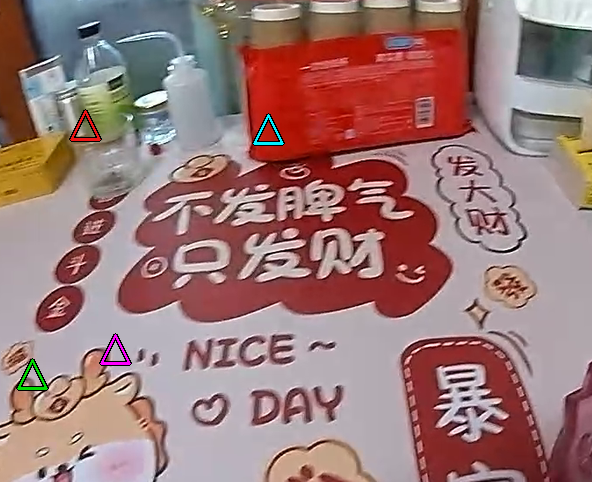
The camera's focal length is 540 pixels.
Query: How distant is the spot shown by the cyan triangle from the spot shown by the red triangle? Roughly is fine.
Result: Around 28 cm.
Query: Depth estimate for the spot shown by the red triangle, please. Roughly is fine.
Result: Around 72 cm.
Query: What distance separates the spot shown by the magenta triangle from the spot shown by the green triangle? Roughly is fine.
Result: Around 8 cm.
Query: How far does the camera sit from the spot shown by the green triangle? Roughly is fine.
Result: Around 43 cm.
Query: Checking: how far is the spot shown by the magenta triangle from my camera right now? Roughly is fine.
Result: Around 45 cm.
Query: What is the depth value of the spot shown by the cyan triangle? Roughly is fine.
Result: Around 64 cm.
